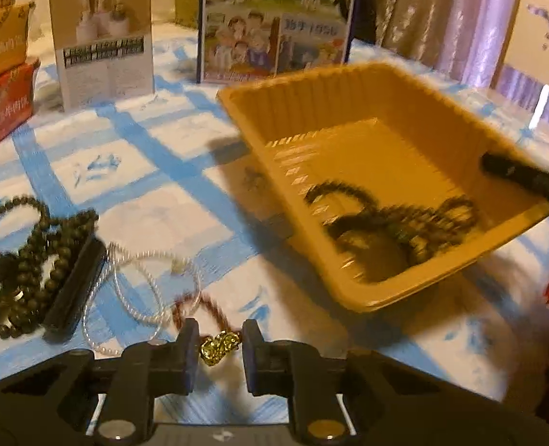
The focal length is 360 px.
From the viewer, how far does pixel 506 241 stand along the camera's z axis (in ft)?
0.606

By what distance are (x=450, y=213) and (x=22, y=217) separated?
36.8cm

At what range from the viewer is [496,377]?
19.5cm

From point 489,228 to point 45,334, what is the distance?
34.4 centimetres

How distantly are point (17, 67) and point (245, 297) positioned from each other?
1.374ft

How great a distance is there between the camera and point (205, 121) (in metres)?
0.409

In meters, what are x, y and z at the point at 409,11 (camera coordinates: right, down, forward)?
(0.743, -1.092, 1.535)

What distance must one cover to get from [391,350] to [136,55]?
451 mm

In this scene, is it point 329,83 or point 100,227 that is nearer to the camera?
point 100,227

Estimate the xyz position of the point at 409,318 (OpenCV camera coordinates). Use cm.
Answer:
(9.3, 6.3, 22.4)

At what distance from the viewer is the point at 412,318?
225 millimetres

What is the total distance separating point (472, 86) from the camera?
4.732 feet

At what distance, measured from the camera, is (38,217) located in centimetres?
25.0

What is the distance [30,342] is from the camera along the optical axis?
167 millimetres

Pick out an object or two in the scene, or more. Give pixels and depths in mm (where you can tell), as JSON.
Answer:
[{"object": "red bead bracelet", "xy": [201, 303]}, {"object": "yellow tray", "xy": [376, 161], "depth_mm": 347}, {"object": "white pearl strand", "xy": [136, 281]}]

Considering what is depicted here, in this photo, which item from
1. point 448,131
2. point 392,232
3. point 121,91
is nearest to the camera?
point 392,232

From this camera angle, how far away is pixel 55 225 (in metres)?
0.218

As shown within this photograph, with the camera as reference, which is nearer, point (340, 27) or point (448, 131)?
point (448, 131)
